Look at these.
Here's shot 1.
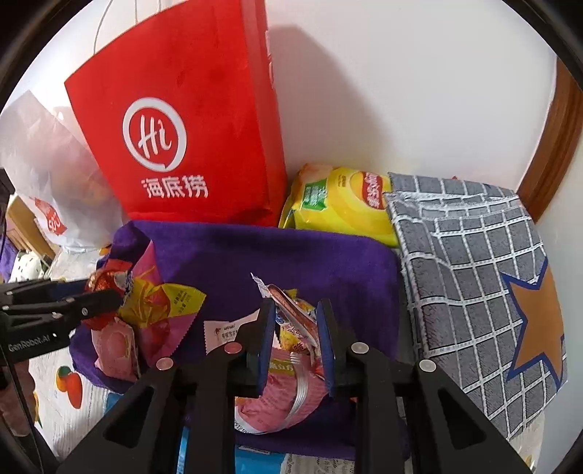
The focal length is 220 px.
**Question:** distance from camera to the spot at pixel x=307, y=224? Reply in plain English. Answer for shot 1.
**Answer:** Close to 245 millimetres.

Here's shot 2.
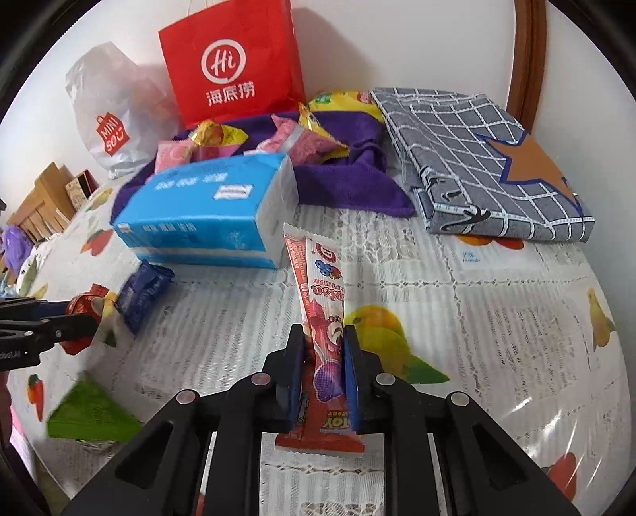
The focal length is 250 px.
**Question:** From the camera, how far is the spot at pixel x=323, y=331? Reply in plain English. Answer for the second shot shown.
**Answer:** Around 106 millimetres.

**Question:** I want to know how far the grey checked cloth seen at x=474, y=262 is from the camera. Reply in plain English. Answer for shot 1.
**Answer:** Estimated at 202 millimetres.

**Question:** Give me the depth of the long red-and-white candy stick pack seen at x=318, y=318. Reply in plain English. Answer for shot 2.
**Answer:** I'd say 109 millimetres.

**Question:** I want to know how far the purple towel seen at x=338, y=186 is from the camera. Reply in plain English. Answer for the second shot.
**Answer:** Somewhere near 208 millimetres.

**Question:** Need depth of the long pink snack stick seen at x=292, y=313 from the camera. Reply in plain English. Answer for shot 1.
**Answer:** The long pink snack stick seen at x=292, y=313 sits about 146 millimetres away.

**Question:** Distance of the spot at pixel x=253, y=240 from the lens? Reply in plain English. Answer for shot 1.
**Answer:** I'd say 245 millimetres.

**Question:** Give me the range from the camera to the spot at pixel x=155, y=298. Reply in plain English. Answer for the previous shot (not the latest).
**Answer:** Around 165 millimetres.

